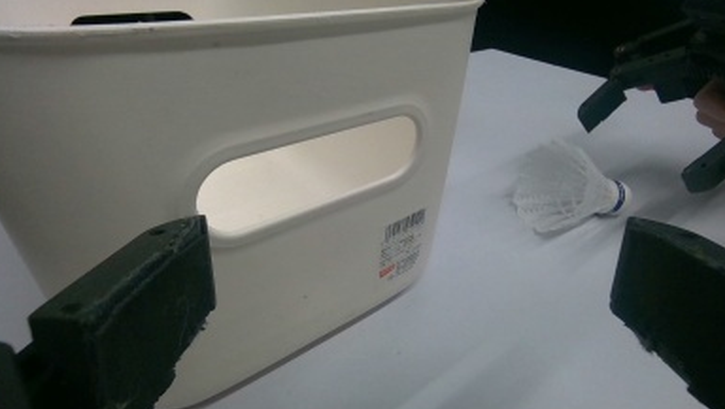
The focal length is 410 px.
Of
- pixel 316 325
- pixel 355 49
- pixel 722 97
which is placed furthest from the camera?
pixel 722 97

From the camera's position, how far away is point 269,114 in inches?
5.00

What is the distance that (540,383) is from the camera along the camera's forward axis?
19.1 cm

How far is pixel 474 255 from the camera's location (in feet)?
0.876

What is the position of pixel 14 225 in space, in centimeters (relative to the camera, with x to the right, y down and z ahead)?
(-9.9, 0.6, 11.9)

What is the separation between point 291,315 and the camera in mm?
182

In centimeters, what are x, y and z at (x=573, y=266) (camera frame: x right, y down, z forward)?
(13.7, 4.1, 26.1)

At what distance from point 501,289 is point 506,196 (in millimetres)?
108

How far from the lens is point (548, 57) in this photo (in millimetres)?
776

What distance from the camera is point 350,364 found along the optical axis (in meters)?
0.197

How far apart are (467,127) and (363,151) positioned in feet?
0.690

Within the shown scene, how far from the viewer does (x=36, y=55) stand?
9.3cm

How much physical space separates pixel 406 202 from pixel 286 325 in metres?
0.078

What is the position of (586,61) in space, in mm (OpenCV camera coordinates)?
(406, -261, 726)

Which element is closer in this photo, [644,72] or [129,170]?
[129,170]

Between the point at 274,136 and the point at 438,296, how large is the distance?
14.7cm

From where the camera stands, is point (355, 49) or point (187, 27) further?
point (355, 49)

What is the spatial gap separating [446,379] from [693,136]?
0.448 metres

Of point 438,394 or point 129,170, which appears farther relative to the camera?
point 438,394

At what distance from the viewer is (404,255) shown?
0.699ft

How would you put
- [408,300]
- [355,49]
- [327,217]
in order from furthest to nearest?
[408,300]
[327,217]
[355,49]

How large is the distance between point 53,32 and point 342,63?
0.246 feet

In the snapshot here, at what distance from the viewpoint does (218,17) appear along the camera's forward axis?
0.335 metres
